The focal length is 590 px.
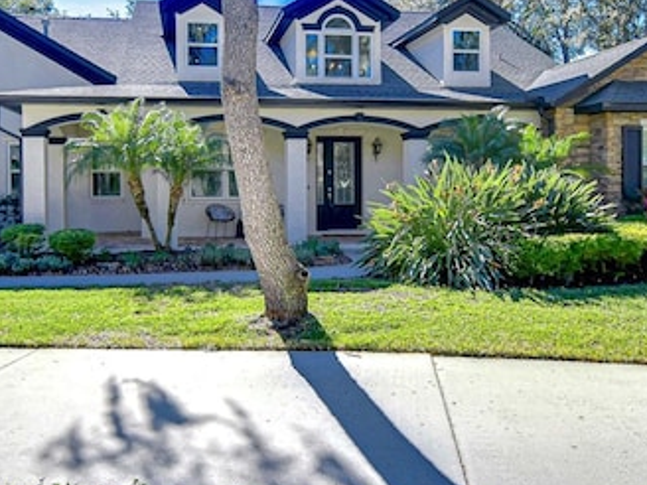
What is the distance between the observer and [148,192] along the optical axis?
13347mm

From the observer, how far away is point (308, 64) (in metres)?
13.9

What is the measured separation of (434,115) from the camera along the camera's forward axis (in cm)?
1342

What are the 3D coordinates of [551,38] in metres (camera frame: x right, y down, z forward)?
(9.55, -8.67, 24.97)

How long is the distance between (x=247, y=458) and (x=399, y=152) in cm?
1227

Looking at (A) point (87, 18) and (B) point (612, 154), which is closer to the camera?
(B) point (612, 154)

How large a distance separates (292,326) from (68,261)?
5.42m

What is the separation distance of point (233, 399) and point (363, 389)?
1.00 meters

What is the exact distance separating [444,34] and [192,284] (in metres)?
9.59

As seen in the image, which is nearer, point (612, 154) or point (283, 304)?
point (283, 304)

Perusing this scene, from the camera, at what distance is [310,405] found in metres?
4.41

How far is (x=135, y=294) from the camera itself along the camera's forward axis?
7.75 meters

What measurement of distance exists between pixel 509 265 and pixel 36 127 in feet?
30.8

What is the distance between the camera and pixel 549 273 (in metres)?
8.24

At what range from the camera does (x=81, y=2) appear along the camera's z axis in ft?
70.5

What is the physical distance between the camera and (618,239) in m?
8.67

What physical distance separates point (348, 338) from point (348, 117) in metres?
7.98

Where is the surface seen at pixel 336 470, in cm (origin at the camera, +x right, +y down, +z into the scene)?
(6, 125, 351)

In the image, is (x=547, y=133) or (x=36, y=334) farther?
(x=547, y=133)

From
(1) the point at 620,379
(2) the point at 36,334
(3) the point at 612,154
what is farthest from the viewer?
(3) the point at 612,154

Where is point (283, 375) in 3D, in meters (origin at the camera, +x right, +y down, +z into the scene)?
(-0.35, 1.07, 5.01)

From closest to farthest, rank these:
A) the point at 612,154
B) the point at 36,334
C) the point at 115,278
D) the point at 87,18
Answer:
the point at 36,334
the point at 115,278
the point at 612,154
the point at 87,18

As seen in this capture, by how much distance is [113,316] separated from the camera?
21.7ft
